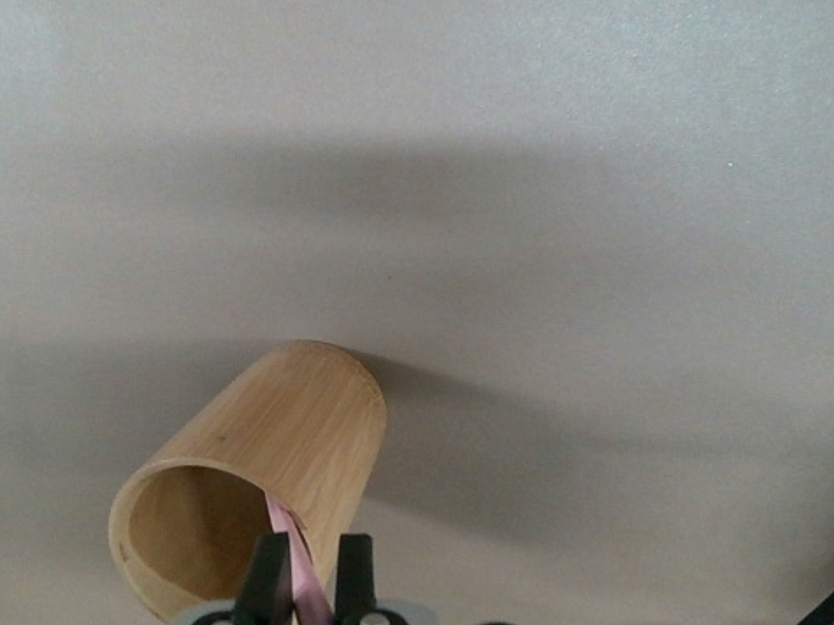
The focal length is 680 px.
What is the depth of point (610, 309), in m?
0.307
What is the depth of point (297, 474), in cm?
24.6
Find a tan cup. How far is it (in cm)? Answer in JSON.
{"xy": [294, 431], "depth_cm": 26.4}
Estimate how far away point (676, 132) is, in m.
0.279
